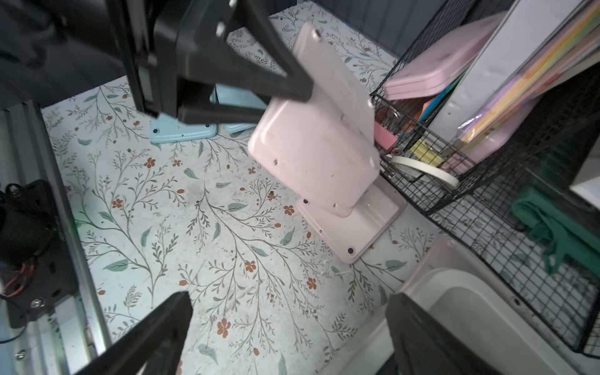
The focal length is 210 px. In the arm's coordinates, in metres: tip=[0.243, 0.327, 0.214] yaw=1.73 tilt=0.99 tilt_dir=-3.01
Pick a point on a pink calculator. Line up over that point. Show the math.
Pink calculator: at (324, 139)
Spot straight below the gripper: (284, 309)
Gap right in the picture ~ 0.025 m
Gap up in the picture ~ 0.106 m
Picture right, in the arm's axes = (cos(yaw), sin(yaw)) = (cos(1.73), sin(1.73)) = (-0.159, 0.987)
Picture up, in the arm's axes = (-sin(yaw), cos(yaw)) = (-0.987, -0.159)
Move = gap right * picture right + gap up * picture up = 0.025 * (-0.159, 0.987) + 0.106 * (-0.987, -0.159) = (-0.109, 0.008) m
Target = tip + move = (0.243, 0.327) + (-0.109, 0.008) = (0.134, 0.335) m
Length of the move = sqrt((-0.109)**2 + 0.008**2) = 0.109 m
Lined up to begin with (within 0.02 m)? 0.109 >= 0.02, so no
